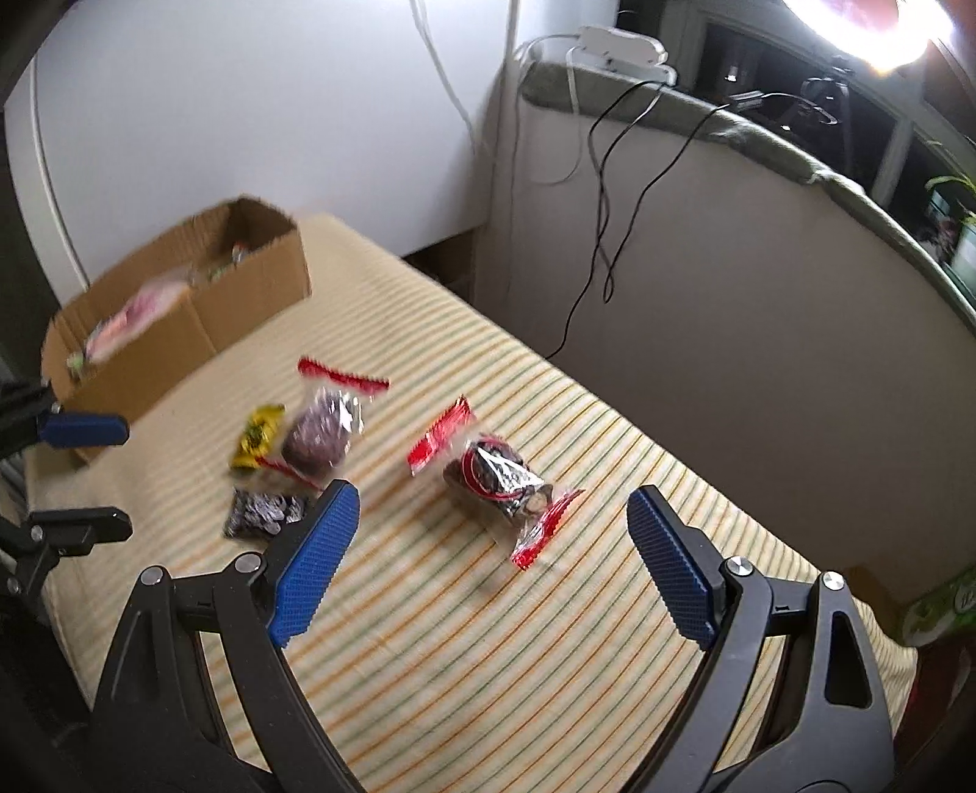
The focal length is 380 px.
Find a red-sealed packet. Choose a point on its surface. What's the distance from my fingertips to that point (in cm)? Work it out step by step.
Where the fingertips would meet: pixel (493, 489), depth ~ 12.9 cm
Red-sealed packet: pixel (482, 466), depth ~ 16.9 cm
Forward = object depth - fingertip depth = 16.9 - 12.9 = 4.0 cm
Right of the fingertips ~ -0.5 cm
Down from the fingertips ~ 0.1 cm
Distance = sqrt(forward**2 + right**2 + down**2) = sqrt(4.0**2 + (-0.5)**2 + 0.1**2) = 4.0 cm
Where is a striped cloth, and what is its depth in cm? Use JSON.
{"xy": [445, 667], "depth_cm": 13.4}
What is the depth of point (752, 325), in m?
0.388
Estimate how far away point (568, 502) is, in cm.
17.7
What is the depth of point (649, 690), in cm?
12.5
